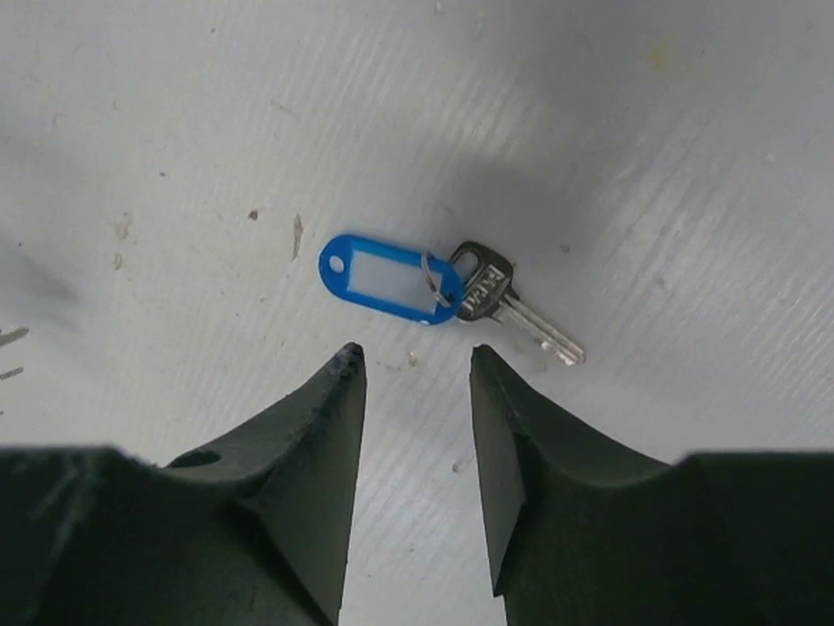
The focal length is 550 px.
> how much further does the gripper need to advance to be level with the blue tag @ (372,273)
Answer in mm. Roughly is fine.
37 mm
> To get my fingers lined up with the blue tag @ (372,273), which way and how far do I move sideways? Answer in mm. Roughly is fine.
Left 15 mm
